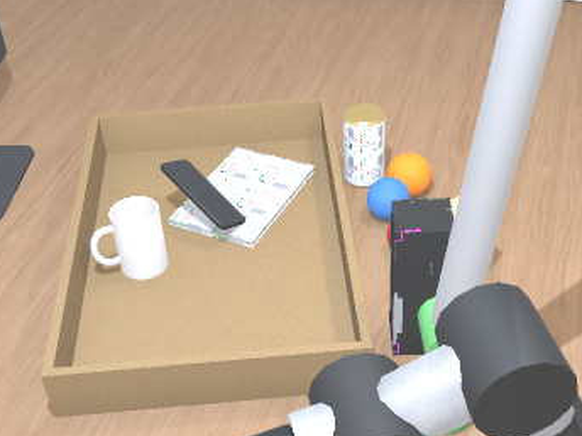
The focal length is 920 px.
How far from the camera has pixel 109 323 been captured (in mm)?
1275

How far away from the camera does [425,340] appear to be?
102.3cm

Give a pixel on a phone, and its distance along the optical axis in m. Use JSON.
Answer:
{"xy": [203, 193], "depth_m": 1.404}

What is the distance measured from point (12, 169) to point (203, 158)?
1.058 ft

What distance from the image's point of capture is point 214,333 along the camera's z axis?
4.093 ft

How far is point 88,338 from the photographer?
1.254 metres

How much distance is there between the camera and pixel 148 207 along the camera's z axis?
4.407ft

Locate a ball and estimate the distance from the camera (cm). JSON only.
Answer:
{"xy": [383, 196], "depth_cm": 138.5}

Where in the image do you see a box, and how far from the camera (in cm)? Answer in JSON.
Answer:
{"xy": [415, 266], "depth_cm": 110.5}

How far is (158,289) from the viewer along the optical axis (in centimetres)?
132.5

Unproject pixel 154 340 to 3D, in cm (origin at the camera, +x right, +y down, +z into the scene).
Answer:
(-18.4, 16.6, 124.4)

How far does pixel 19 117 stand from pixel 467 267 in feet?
3.503

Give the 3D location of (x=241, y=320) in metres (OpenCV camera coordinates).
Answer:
(-0.069, 0.141, 1.265)

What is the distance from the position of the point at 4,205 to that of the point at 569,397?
101.0 centimetres

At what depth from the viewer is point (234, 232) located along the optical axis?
140.3cm

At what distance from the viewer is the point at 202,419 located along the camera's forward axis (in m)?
1.133
